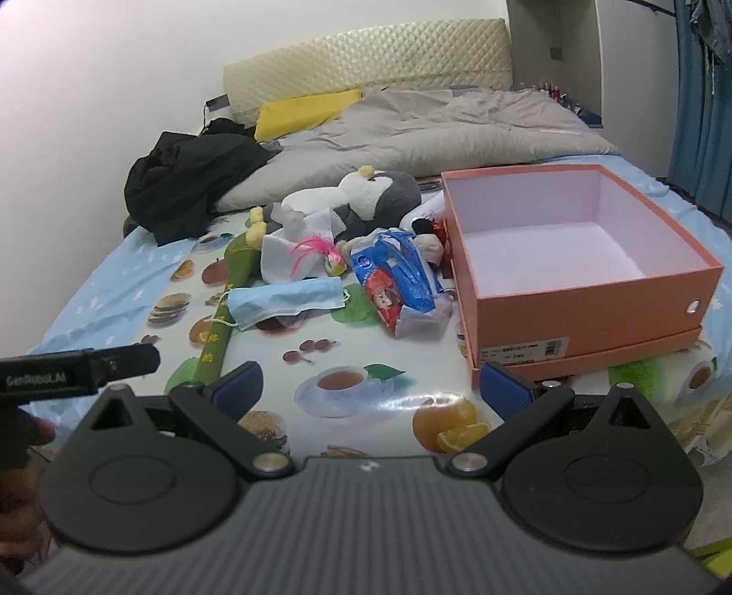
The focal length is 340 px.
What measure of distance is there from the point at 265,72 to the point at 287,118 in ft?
1.460

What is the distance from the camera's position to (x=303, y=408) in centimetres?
35.5

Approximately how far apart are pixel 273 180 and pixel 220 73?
1.649 meters

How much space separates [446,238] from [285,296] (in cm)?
25.5

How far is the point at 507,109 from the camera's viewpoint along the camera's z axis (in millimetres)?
1153

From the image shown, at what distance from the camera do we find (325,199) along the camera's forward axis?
1.895ft

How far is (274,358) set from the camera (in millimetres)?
424

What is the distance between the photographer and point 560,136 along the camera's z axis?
859 mm

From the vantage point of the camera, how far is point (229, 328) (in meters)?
0.470

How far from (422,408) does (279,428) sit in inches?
6.23

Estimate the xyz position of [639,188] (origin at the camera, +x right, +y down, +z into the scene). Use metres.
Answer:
(0.680, -0.240, 0.638)

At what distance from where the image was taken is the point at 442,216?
0.580 meters

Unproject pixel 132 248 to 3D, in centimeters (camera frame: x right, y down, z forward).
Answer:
(-74.4, -10.9, 86.3)

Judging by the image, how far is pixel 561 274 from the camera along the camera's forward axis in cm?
44.8

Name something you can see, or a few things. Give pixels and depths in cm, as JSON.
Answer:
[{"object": "open orange box", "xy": [590, 320], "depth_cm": 26.7}, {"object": "blue-and-red plastic packet", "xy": [403, 279], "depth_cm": 42.3}, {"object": "grey-and-white plush toy", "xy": [379, 196], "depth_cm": 56.9}]

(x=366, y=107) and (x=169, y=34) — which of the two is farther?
(x=169, y=34)

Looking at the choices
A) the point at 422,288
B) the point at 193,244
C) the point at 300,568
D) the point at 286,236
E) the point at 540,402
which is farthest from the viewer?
the point at 193,244

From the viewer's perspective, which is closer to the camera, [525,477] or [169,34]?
[525,477]
